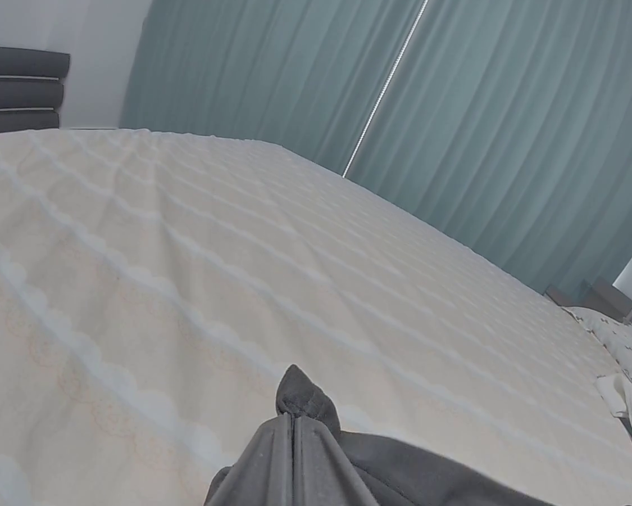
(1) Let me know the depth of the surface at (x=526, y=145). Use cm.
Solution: About 124.9 centimeters
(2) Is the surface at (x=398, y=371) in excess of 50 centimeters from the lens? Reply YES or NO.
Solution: NO
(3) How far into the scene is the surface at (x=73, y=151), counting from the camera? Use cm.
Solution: About 34.8 centimeters
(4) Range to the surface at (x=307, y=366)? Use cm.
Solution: About 20.7 centimeters
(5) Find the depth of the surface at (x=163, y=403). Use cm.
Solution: About 13.1 centimeters
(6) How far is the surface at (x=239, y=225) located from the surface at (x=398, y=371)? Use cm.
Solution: About 25.1 centimeters
